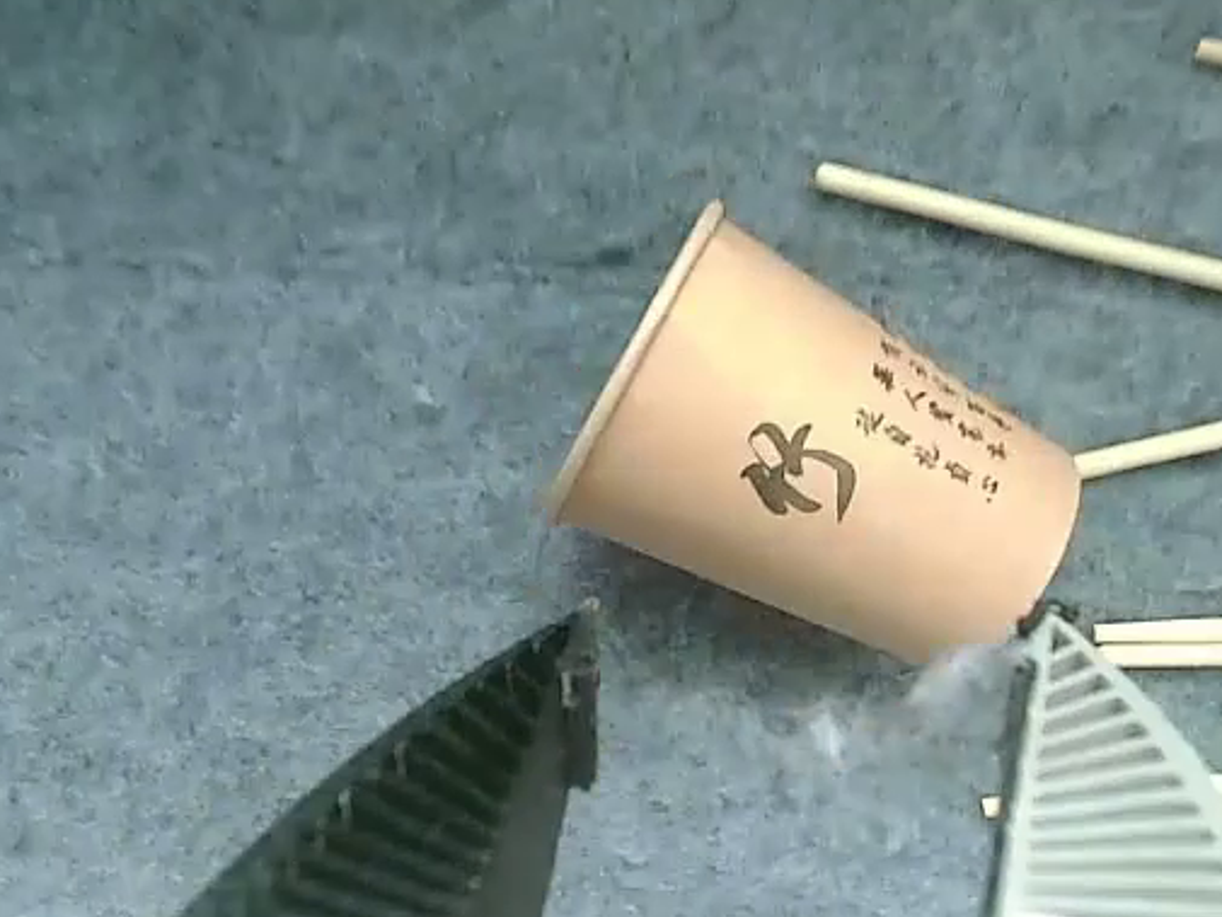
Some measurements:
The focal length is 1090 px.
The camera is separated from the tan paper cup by 19.2 cm.
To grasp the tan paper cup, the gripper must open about 5.7 cm.
